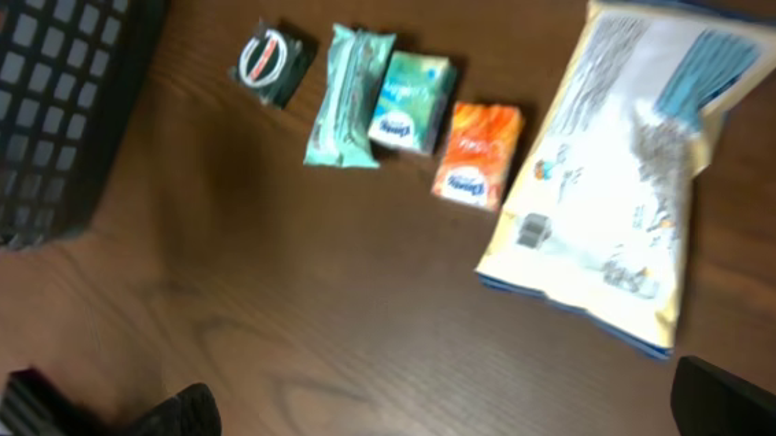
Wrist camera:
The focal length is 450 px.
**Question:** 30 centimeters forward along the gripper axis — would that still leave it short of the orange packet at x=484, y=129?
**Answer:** no

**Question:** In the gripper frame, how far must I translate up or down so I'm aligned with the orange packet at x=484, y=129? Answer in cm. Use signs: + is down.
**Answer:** -1.3

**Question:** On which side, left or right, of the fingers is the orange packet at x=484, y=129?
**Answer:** right

